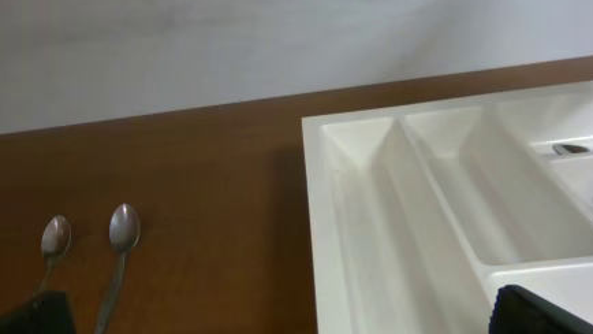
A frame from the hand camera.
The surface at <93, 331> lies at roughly 312 mm from the camera.
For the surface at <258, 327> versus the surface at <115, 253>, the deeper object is the surface at <115, 253>.
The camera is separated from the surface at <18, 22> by 567 mm.
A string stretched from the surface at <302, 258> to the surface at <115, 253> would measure 165 mm.
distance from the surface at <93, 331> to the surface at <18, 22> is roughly 457 mm
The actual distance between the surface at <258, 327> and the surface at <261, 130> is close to 290 mm.
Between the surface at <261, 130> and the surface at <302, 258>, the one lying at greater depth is the surface at <261, 130>.
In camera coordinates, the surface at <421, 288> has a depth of 311 mm.
